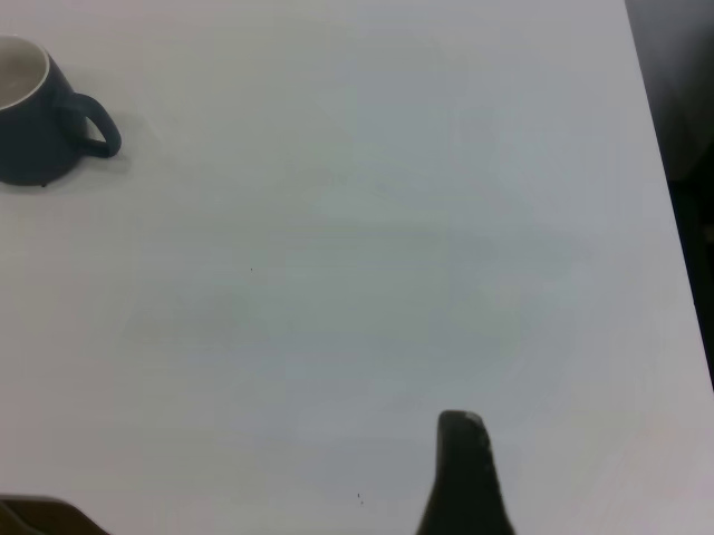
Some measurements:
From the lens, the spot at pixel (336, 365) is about 0.495 meters away.
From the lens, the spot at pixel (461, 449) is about 0.108 meters away.
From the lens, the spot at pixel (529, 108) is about 0.607 meters away.
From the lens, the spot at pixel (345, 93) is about 0.610 meters away.
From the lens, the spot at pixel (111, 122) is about 0.531 meters away.
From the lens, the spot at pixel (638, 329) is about 0.513 meters away.
